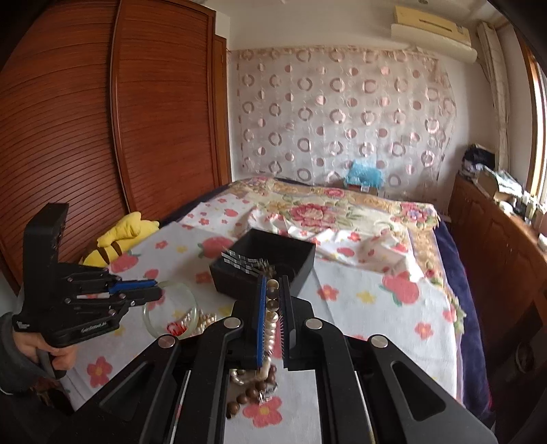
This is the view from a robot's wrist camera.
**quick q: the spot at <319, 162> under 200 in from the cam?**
Yes

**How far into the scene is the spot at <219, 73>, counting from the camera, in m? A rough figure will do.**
1.74 m

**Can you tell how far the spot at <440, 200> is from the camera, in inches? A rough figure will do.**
63 in

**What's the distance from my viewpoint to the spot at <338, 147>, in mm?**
1885 mm

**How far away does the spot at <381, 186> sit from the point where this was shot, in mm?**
1795 mm

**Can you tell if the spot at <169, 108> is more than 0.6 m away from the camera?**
Yes

